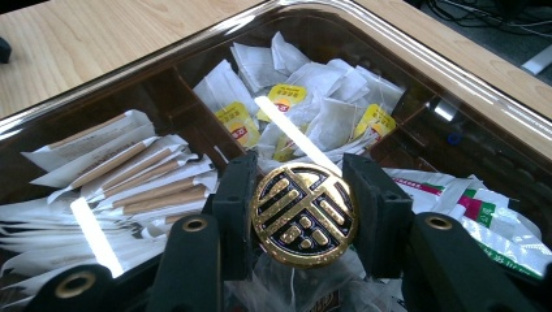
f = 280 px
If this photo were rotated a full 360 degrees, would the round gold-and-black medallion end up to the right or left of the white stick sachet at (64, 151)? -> right
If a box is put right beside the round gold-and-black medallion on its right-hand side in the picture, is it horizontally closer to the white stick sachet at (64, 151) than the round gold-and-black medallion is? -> no
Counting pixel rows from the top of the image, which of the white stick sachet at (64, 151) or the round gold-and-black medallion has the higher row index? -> the round gold-and-black medallion
